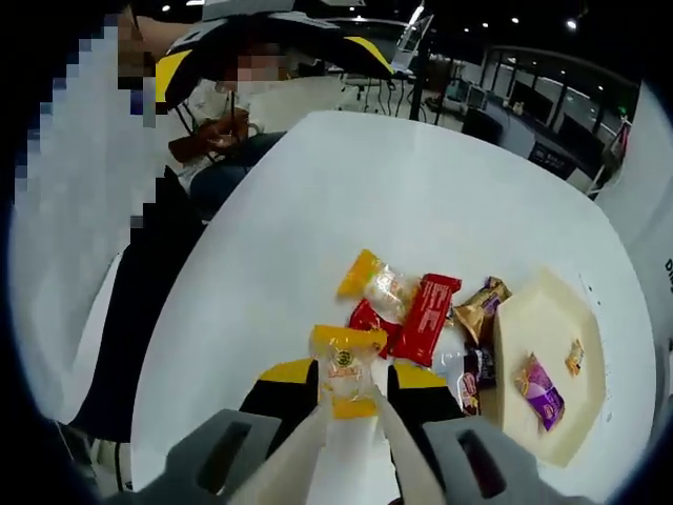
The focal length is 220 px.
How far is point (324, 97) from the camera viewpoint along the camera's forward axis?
295.0 cm

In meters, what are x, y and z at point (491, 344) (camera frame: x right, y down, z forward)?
(0.126, 0.073, 0.159)

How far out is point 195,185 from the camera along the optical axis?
654 mm

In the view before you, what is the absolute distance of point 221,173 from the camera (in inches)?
25.71

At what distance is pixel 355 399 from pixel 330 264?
12.5cm

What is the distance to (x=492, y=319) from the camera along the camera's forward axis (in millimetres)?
167

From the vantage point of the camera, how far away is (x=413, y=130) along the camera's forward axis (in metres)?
0.451

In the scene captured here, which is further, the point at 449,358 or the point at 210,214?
the point at 210,214

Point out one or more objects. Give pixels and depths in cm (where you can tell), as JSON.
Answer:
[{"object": "hexagonal tray", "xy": [542, 326]}, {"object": "yellow-wrapped snack", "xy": [345, 370], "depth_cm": 13.7}, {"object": "white bench", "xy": [347, 189], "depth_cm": 28.5}]

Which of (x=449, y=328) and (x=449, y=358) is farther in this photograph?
(x=449, y=328)

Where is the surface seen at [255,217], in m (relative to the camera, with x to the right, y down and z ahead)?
(-0.115, -0.055, 0.248)

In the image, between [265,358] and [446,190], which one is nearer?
[265,358]

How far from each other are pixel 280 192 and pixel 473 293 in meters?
0.265

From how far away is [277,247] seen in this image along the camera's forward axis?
22.2 cm

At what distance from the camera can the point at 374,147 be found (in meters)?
0.371

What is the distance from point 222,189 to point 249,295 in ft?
2.122

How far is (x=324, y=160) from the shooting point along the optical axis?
333 millimetres

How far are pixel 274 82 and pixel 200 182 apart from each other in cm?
511.4
